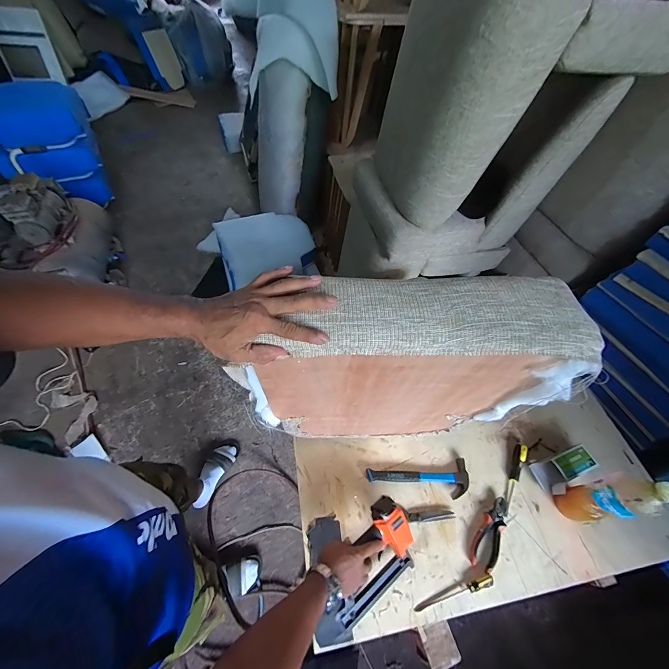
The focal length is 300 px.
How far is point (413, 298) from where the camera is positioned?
1.367 feet

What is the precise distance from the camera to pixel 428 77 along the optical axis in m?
0.771

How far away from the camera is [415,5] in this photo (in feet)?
2.646

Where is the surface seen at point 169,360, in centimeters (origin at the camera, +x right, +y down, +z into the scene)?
(-80.8, 12.6, 147.8)

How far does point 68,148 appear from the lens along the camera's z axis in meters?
1.739

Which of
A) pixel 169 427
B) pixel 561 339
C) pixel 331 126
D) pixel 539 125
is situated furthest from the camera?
pixel 331 126

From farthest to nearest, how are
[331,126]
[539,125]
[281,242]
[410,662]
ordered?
[281,242]
[331,126]
[410,662]
[539,125]

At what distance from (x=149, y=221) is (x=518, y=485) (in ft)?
8.356

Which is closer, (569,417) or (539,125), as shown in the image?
(539,125)

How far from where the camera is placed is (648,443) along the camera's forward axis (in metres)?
0.963

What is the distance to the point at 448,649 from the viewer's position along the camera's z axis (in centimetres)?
62.2

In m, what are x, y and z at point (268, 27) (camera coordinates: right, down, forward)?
(-0.302, -1.401, 1.379)

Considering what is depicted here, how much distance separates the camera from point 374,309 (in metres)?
0.403

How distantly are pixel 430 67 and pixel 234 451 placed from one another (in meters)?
1.405

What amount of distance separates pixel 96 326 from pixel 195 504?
0.986 metres

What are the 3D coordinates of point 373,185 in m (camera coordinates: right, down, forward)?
(0.145, -0.557, 1.131)

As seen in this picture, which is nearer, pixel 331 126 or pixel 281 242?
pixel 331 126

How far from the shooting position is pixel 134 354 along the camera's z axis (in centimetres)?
146.3

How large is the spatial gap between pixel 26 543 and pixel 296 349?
284 mm

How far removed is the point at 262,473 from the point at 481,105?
4.464 ft

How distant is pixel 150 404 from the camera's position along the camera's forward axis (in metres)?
1.350

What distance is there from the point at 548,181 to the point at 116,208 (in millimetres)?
2534

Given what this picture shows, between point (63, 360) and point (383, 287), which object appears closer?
point (383, 287)
